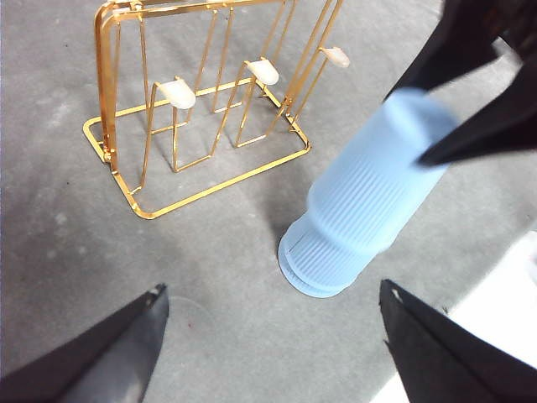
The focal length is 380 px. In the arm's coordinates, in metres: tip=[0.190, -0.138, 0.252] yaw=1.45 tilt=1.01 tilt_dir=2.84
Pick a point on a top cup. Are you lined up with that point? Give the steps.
Top cup: pixel (394, 168)
Going straight down, the gripper lands: below the picture
Offset right in the picture ≈ 0.096 m
Offset up in the picture ≈ 0.118 m
Picture right, in the arm's axes = (cos(yaw), sin(yaw)) = (cos(1.45), sin(1.45)) = (0.121, 0.993)
Picture up, in the arm's axes = (-sin(yaw), cos(yaw)) = (-0.993, 0.121)
Move = offset right × picture right + offset up × picture up = 0.096 × (0.121, 0.993) + 0.118 × (-0.993, 0.121) = (-0.106, 0.110) m
Goal = tip + move = (0.190, -0.138) + (-0.106, 0.110) = (0.084, -0.028) m
Length of the move = √((-0.106)² + 0.110²) = 0.153 m
Lined up (within 0.02 m)? 0.153 ≥ 0.02, so no
